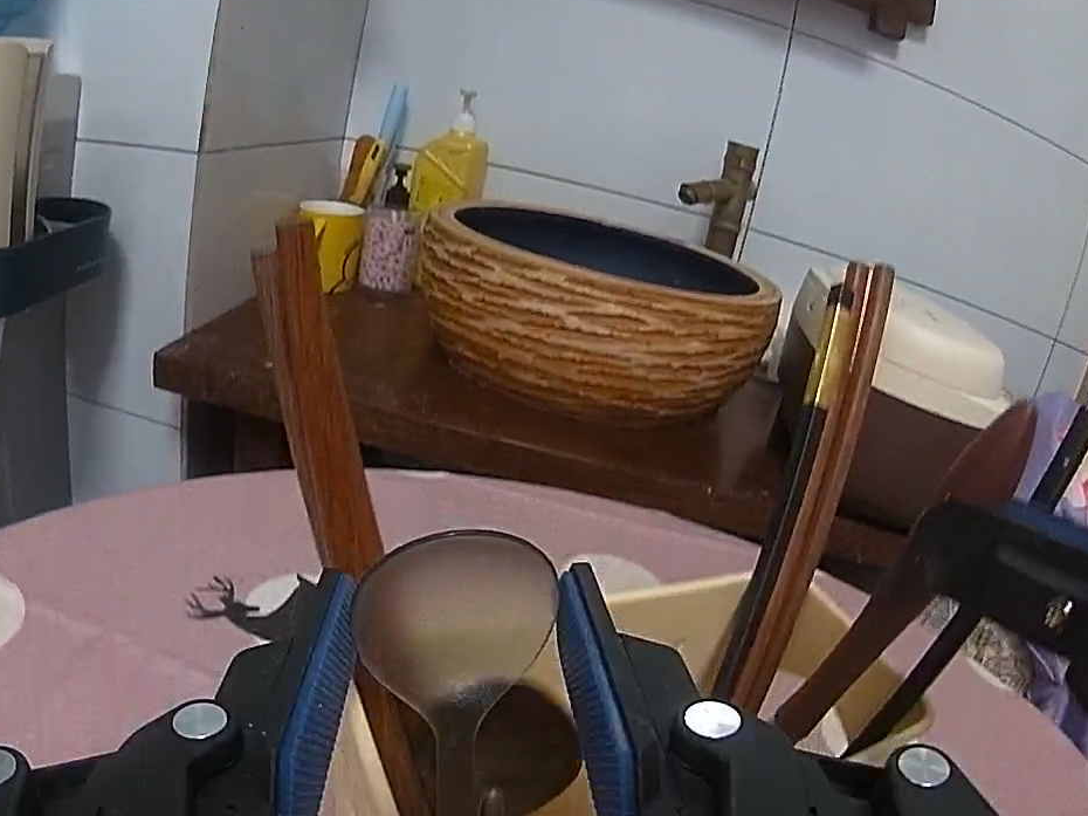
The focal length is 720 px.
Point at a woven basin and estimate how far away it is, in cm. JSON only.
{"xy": [583, 317], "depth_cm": 57.9}
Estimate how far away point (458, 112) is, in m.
0.94
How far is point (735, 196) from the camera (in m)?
0.83
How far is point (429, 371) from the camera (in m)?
0.70
